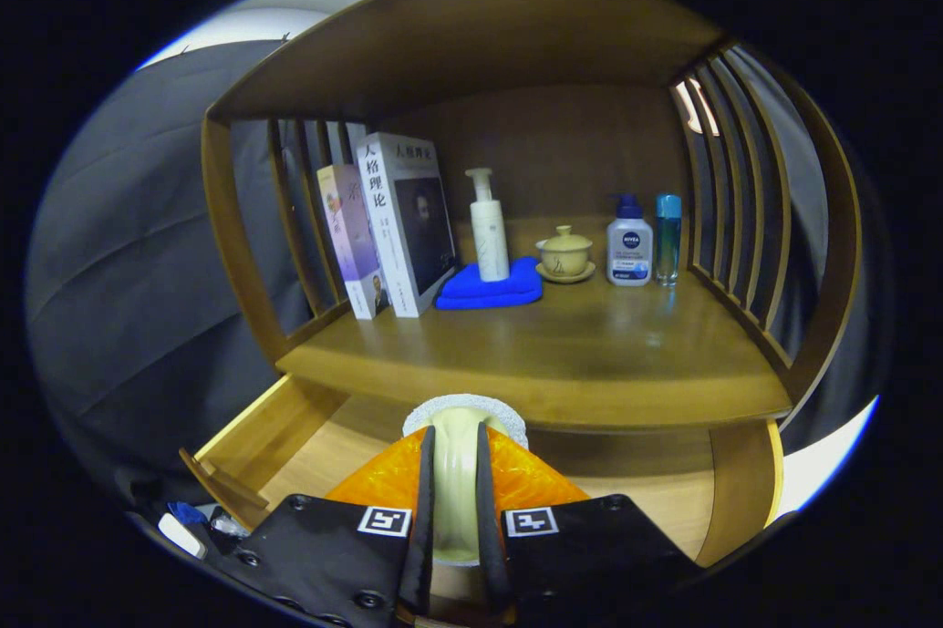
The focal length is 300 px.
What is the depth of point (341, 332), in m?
0.373
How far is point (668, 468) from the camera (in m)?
0.202
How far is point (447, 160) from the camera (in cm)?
45.0
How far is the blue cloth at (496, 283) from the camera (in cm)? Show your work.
Physical size ~ 13.1 cm
Opposite edges: (440, 291), (541, 278)
Apparent size = sqrt((541 - 440)**2 + (291 - 278)**2) = 102 px
Depth = focal length * physical size / apparent size = 300 * 13.1 / 102 = 38.5 cm
